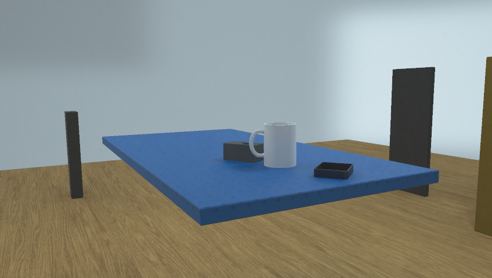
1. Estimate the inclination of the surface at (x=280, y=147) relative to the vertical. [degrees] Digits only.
0
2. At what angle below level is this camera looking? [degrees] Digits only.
7
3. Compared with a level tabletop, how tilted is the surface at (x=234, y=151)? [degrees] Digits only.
90
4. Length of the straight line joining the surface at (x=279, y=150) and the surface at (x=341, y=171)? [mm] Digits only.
172
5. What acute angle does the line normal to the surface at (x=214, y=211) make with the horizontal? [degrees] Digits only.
0
